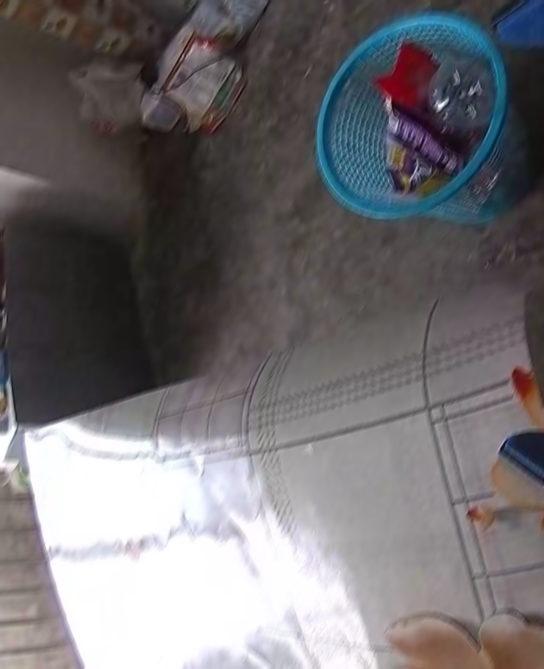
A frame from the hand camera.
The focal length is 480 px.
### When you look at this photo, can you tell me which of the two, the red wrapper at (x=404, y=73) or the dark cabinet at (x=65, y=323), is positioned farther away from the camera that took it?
The dark cabinet

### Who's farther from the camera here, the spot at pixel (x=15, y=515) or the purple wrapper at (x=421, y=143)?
The spot at pixel (x=15, y=515)

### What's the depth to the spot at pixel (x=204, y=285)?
43.7 inches

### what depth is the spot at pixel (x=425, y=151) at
19.5 inches

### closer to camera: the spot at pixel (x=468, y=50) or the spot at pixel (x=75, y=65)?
The spot at pixel (x=468, y=50)

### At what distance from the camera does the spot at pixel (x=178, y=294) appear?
47.3 inches

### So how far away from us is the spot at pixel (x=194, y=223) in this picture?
45.9 inches

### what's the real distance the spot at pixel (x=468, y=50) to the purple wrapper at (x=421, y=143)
5.4 inches

